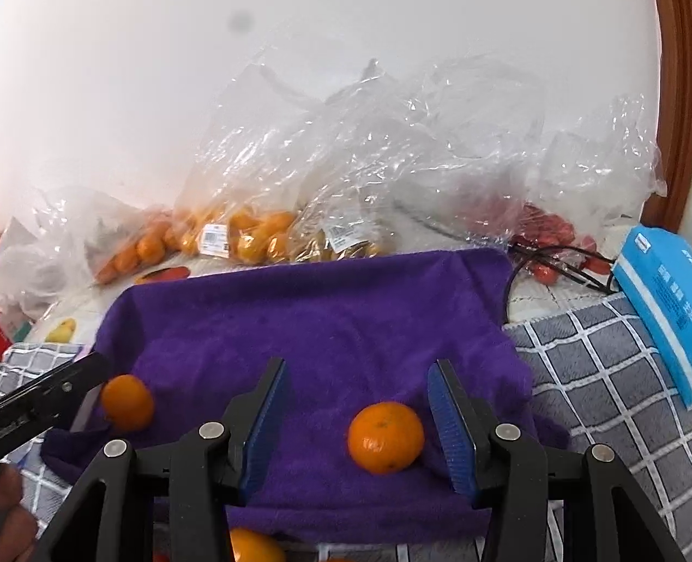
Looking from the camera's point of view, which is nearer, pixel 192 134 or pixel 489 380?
pixel 489 380

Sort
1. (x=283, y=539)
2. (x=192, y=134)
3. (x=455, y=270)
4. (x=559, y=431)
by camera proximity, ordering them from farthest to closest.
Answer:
1. (x=192, y=134)
2. (x=455, y=270)
3. (x=559, y=431)
4. (x=283, y=539)

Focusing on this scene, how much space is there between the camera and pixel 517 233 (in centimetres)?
29.4

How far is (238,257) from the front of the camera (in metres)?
0.357

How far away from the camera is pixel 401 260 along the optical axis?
0.918 ft

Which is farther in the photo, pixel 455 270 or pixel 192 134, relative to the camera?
pixel 192 134

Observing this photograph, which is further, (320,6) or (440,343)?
(320,6)

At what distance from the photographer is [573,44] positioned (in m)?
0.271

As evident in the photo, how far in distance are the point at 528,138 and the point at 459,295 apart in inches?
5.31

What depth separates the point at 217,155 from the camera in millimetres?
349

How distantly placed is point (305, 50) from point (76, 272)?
0.415 m

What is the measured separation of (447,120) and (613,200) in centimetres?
28.0

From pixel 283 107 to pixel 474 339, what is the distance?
0.286 metres

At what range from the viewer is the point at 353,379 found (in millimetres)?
225

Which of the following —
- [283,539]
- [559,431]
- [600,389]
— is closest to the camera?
[283,539]

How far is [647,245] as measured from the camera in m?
0.192

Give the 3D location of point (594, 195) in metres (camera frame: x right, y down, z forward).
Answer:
(0.282, -0.099, 0.298)

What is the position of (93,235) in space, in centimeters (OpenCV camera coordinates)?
(-30.1, -5.3, 31.4)

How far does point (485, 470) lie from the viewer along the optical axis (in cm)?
6.5

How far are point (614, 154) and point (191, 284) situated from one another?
1.545 feet

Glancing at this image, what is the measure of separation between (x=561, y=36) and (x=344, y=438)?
1.612ft

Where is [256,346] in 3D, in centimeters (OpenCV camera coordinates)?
(-7.2, 5.3, 26.1)

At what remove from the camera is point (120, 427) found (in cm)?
18.5
